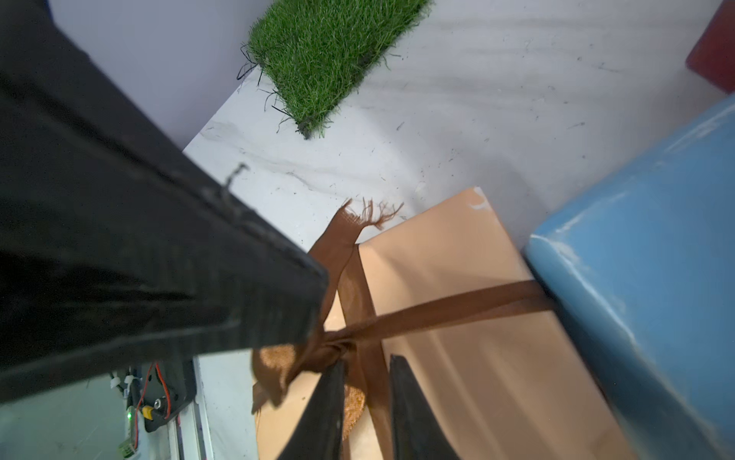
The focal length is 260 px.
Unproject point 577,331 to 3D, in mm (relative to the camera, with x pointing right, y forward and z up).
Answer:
(96, 115, -44)

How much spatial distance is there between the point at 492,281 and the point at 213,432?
0.28m

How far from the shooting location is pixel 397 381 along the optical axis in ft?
0.26

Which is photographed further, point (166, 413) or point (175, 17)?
point (175, 17)

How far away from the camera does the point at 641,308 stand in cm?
8.6

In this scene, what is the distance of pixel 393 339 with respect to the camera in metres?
0.12

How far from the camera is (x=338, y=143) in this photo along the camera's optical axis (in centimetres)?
27.8

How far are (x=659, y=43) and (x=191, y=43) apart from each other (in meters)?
0.53

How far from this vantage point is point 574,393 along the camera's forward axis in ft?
0.31

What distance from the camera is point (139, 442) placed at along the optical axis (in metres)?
0.28

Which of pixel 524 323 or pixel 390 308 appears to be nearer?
pixel 524 323

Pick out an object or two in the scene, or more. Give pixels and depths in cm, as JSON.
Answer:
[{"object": "brown ribbon bow", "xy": [334, 348], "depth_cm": 9.5}]

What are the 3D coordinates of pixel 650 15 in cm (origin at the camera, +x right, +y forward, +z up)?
(20.1, 17.9, 13.5)

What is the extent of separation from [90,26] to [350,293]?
481 millimetres

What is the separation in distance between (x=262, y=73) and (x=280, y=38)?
2.29 inches

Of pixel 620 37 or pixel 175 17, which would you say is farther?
pixel 175 17

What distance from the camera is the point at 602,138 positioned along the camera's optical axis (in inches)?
6.74

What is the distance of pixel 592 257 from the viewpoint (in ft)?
0.31
